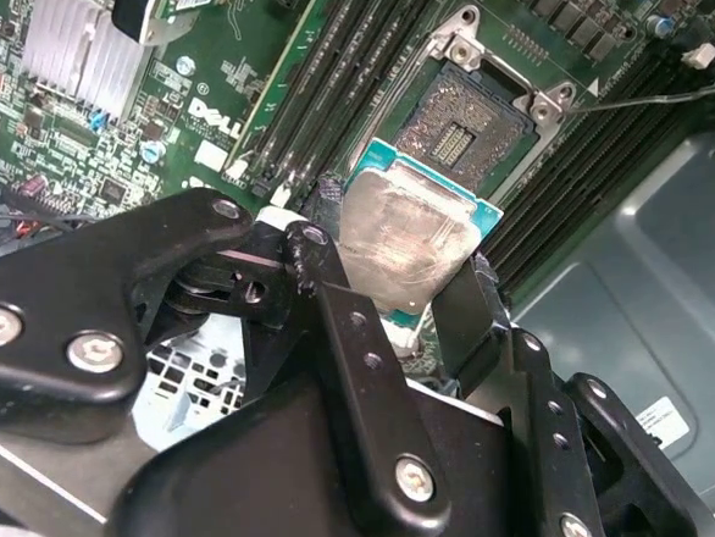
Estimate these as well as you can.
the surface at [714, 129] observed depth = 217 mm
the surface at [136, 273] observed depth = 76 mm
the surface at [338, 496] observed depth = 62 mm
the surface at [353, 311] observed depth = 88 mm
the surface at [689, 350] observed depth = 177 mm
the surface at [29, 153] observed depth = 239 mm
